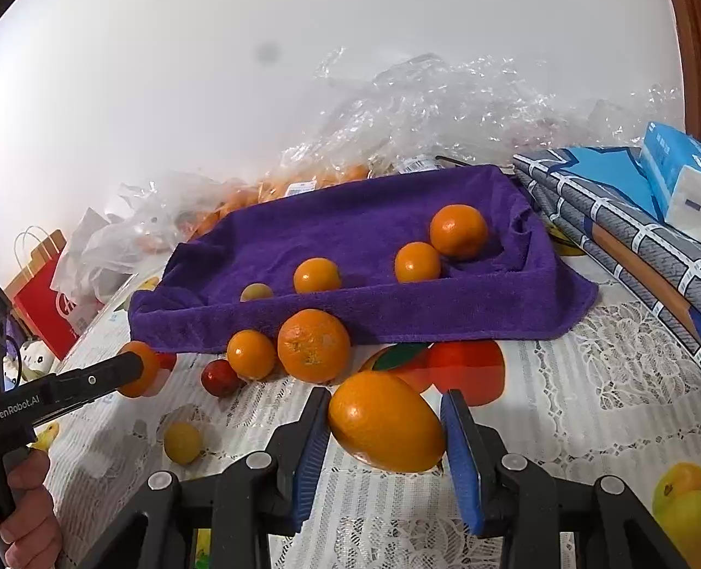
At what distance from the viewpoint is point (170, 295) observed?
0.953 feet

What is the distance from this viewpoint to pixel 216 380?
19.8cm

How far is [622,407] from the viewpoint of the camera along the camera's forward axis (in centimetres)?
11.5

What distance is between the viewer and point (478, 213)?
0.229m

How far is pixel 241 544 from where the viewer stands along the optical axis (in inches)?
1.81

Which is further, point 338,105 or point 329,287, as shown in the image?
point 338,105

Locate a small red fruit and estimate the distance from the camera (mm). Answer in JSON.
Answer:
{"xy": [220, 377], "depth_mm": 199}

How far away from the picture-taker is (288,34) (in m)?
0.405

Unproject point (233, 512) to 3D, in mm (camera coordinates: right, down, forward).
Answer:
(-25, 45, 54)

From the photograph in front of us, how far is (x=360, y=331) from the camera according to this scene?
202 mm

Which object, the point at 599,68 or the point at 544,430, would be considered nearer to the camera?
the point at 544,430

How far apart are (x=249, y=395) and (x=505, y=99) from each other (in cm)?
44.6

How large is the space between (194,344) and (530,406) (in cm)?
23.8

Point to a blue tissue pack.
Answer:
(692, 186)

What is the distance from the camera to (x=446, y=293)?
0.582ft

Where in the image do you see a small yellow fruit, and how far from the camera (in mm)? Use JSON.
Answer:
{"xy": [181, 443], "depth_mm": 161}

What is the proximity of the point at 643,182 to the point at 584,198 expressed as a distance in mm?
129

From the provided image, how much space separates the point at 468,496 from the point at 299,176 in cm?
45.4

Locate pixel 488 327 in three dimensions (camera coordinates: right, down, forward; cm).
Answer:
(7.6, 2.3, 17.5)

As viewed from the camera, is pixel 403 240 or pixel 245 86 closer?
pixel 403 240
